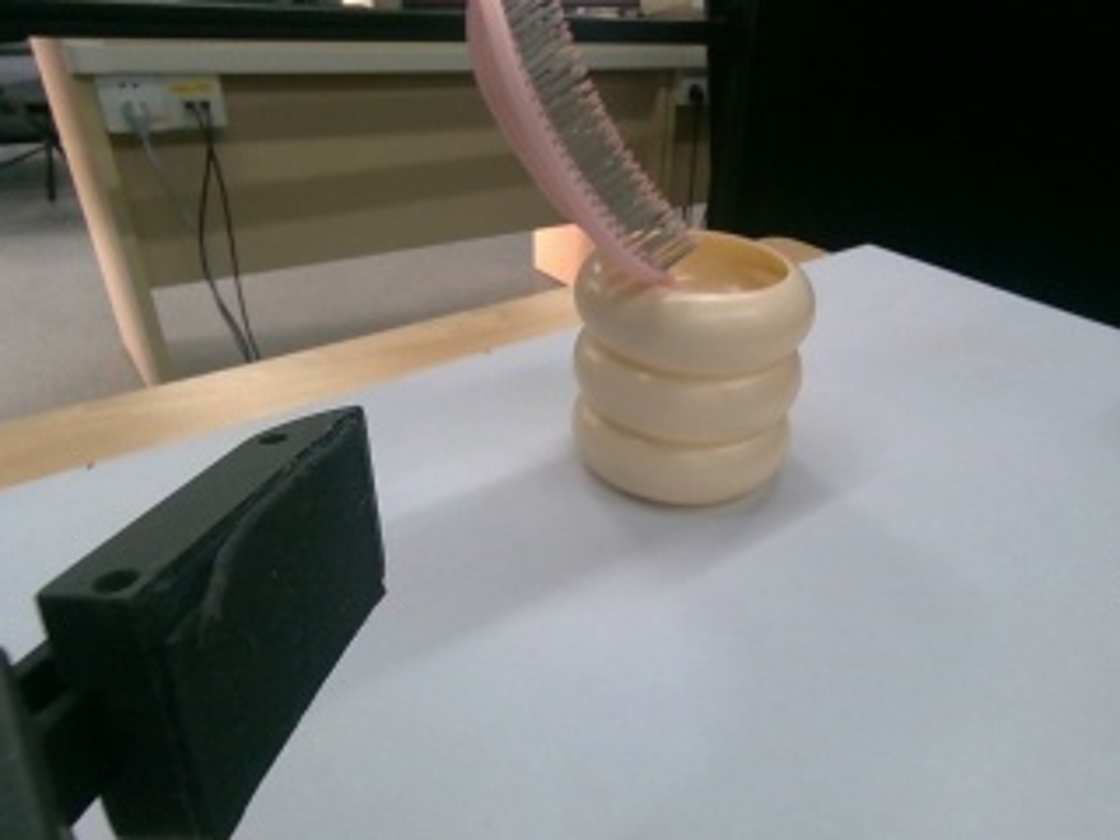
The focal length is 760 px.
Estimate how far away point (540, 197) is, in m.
1.780
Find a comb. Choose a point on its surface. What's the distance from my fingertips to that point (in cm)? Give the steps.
Where the fingertips would meet: pixel (739, 433), depth ≈ 11.2 cm
Comb: pixel (565, 120), depth ≈ 24.6 cm
Forward = object depth - fingertip depth = 24.6 - 11.2 = 13.4 cm
Right of the fingertips ≈ -4.4 cm
Down from the fingertips ≈ -9.9 cm
Total distance = √(forward² + right² + down²) = √(13.4² + (-4.4)² + (-9.9)²) = 17.2 cm
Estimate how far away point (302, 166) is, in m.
1.415
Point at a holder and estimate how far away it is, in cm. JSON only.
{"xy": [691, 372], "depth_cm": 30.1}
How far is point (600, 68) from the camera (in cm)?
170.2
